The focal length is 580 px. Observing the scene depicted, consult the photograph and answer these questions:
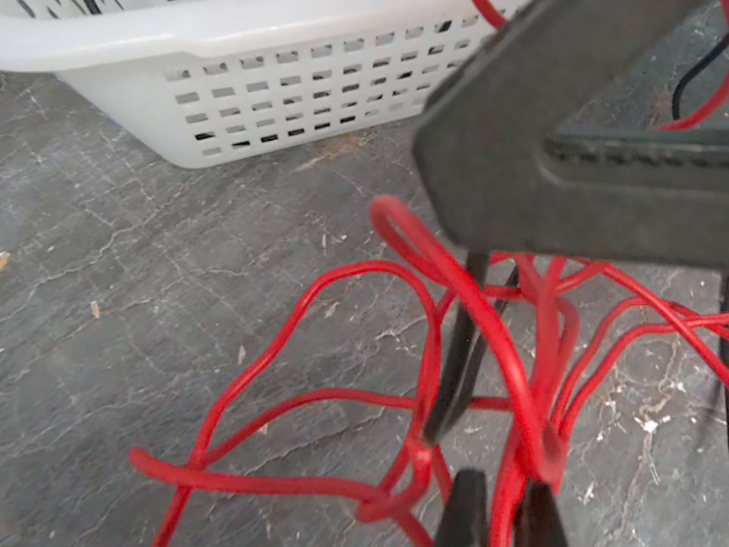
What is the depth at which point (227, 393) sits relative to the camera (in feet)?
0.708

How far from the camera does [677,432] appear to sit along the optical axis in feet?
0.667

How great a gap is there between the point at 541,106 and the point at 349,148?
0.683ft

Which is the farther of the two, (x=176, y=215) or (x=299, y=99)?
(x=176, y=215)

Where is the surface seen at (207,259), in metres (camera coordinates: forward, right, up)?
(0.238, -0.056, 0.007)

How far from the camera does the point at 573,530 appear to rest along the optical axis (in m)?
0.193

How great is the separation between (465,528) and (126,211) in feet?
0.663

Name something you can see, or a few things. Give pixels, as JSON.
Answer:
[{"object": "red cables", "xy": [548, 356]}]

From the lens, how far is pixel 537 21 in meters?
0.051

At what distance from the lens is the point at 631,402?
0.684 ft

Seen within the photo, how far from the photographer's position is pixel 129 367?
222 mm

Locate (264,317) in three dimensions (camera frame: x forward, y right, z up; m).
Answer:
(0.228, -0.033, -0.013)

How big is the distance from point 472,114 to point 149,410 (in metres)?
0.184

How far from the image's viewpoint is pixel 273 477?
0.205m

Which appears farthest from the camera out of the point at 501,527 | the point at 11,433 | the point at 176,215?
the point at 176,215

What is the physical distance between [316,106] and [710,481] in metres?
0.191

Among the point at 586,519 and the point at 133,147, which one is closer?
the point at 586,519

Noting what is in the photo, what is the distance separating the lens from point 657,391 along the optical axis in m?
0.210
